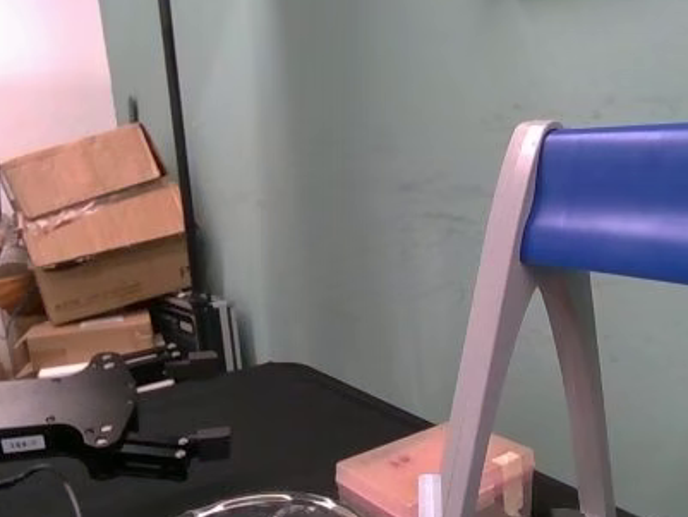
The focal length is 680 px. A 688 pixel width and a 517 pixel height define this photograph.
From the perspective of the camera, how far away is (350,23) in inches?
45.81

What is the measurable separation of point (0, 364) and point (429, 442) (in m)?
2.305

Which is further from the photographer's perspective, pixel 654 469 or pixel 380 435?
pixel 654 469

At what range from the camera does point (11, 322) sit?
220.4cm

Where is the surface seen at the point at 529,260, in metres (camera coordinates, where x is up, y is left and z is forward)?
(-0.001, -0.093, 0.333)

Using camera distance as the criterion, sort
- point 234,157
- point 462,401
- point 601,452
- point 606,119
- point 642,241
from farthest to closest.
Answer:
point 234,157 → point 606,119 → point 601,452 → point 462,401 → point 642,241

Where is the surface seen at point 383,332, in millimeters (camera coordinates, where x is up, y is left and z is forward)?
(-134, -73, 1215)

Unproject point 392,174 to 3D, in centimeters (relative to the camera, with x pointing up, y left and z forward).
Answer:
(13.7, -8.1, 112.3)

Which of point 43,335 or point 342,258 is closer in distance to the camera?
point 342,258

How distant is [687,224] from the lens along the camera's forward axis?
26.7cm

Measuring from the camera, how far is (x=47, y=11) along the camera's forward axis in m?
2.448

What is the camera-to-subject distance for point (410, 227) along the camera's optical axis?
1096 millimetres

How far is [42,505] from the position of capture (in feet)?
1.791

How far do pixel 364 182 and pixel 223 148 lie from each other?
0.634 meters

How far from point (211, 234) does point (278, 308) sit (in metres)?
0.411

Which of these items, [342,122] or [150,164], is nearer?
[342,122]

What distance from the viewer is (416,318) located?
1122 mm

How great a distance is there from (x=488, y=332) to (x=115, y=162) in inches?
63.71

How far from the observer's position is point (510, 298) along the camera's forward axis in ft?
1.103

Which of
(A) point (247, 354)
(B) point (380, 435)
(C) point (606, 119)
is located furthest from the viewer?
(A) point (247, 354)

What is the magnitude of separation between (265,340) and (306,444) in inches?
42.48

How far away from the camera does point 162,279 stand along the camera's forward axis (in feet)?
6.109

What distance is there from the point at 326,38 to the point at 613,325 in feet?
2.442
